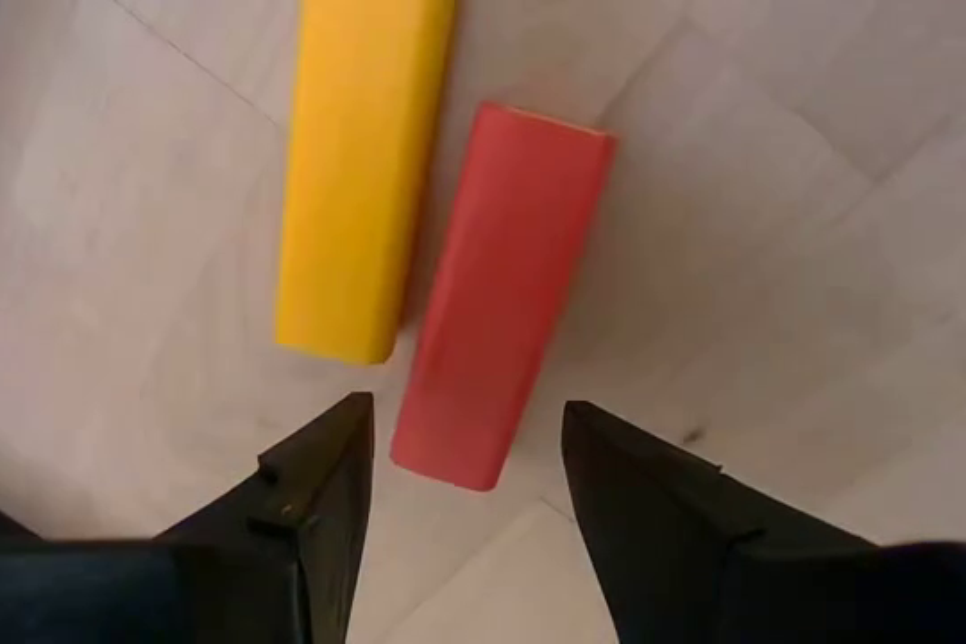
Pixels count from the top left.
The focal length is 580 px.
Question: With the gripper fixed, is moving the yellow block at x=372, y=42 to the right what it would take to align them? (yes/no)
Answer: Yes.

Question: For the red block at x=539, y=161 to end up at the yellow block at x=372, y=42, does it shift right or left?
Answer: Left.

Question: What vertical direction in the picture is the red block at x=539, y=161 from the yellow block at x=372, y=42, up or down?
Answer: Down.

